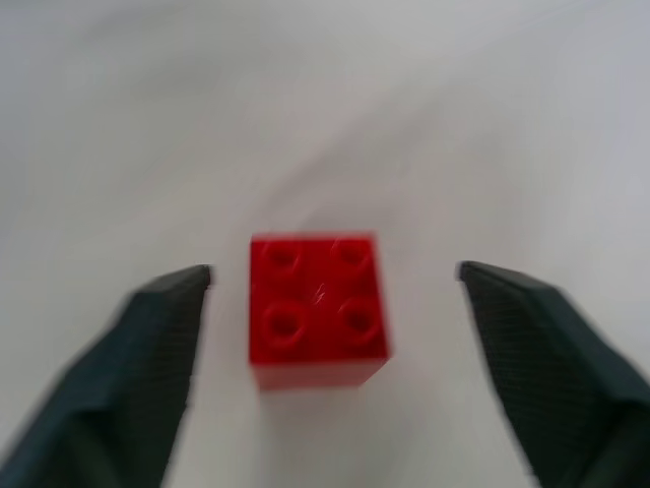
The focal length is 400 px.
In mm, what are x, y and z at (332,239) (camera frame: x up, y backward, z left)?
(0, -108, -4)

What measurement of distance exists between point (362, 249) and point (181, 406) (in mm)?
57

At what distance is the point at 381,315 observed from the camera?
98 millimetres

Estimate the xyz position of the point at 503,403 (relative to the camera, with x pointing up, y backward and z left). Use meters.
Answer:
(-0.034, -0.082, -0.038)

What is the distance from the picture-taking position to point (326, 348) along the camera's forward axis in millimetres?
96

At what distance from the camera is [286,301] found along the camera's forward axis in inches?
3.93

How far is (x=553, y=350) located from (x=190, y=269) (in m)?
0.075

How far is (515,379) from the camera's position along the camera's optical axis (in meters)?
0.077

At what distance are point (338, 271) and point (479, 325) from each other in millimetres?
36

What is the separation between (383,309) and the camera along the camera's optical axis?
98 mm

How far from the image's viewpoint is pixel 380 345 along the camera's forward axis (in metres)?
0.096

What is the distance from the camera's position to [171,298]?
75 millimetres

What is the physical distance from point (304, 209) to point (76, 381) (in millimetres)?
101

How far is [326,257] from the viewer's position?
106 millimetres

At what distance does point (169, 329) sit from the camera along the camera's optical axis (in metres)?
0.071

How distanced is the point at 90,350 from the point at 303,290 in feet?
0.166

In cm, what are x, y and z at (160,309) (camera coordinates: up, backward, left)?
(-1.2, -7.1, 2.8)
